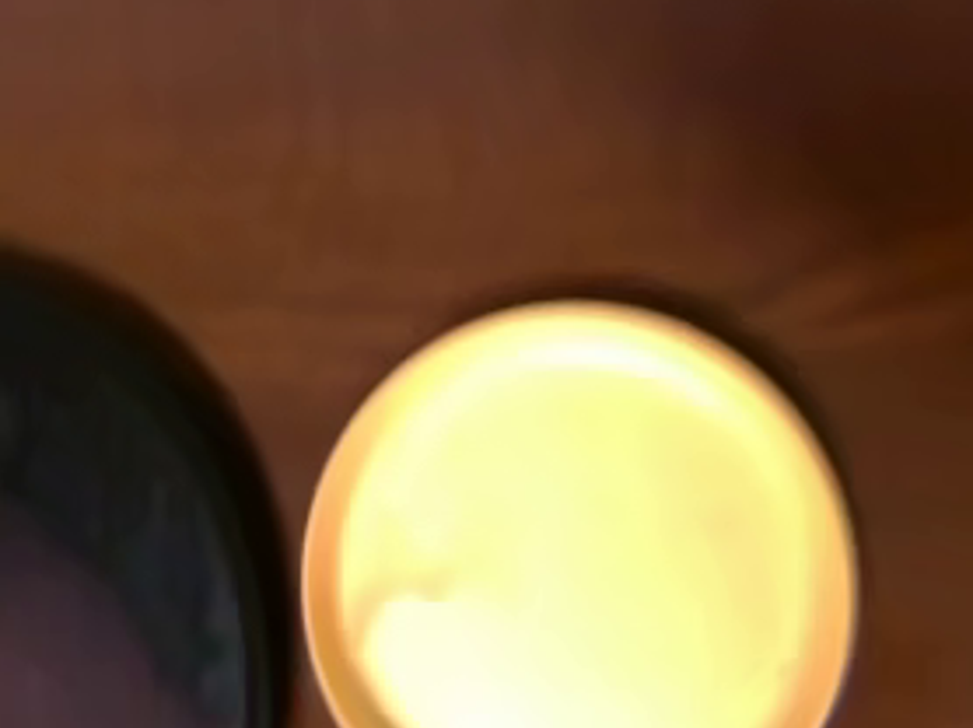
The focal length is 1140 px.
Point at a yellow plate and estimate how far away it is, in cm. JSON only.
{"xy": [582, 575], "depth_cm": 41.2}
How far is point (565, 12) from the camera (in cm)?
48.5
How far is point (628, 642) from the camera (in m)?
0.403
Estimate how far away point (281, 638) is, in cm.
42.7
